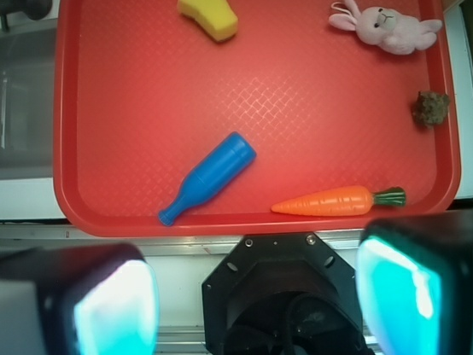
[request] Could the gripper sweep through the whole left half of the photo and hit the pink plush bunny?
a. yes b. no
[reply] b. no
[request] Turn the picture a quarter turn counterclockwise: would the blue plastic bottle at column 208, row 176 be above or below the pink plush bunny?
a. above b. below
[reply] b. below
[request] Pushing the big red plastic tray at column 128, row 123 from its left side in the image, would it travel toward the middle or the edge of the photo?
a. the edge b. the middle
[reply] b. the middle
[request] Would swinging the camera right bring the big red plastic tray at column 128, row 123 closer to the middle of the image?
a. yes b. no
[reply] b. no
